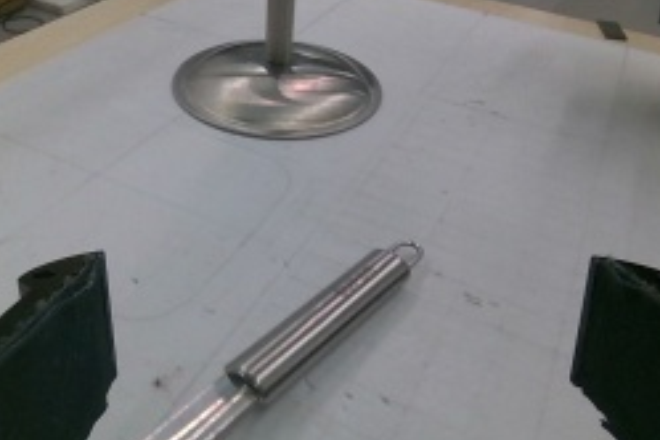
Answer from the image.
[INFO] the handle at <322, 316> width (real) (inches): 0.8
